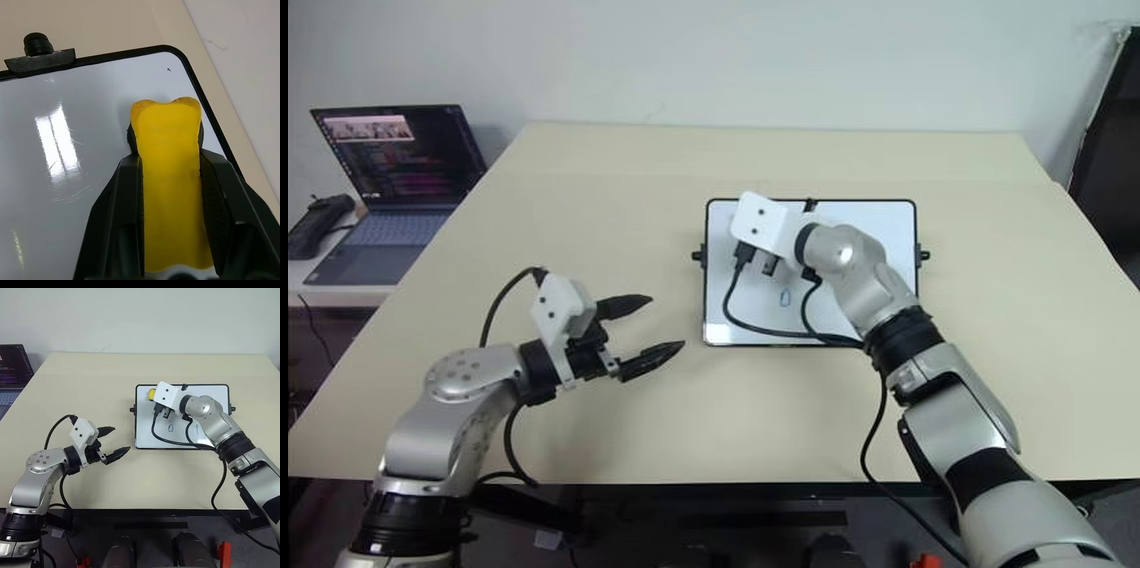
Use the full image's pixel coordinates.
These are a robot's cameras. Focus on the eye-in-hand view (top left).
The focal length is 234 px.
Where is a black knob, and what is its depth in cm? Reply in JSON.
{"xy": [37, 43], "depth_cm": 10.3}
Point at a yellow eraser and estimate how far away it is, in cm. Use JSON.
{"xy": [170, 185], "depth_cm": 8.9}
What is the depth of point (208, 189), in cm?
8.2
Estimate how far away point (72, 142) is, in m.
0.104
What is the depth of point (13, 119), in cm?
9.9
